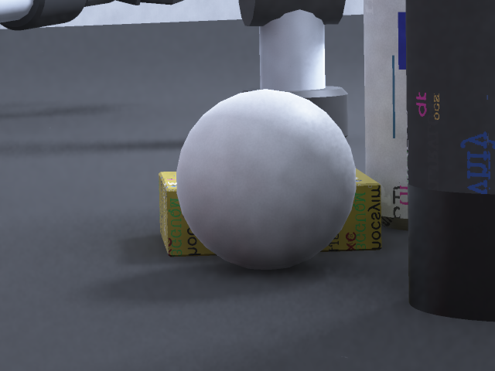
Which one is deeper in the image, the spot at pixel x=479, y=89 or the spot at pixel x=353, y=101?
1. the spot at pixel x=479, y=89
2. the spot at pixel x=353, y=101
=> 2
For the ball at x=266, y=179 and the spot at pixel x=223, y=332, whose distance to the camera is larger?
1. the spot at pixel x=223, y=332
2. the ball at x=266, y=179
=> 2
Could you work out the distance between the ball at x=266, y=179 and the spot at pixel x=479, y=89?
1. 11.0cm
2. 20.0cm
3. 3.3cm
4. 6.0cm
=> 1
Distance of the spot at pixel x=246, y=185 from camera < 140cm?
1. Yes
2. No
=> 1
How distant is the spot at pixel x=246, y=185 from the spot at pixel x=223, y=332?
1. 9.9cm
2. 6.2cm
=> 1
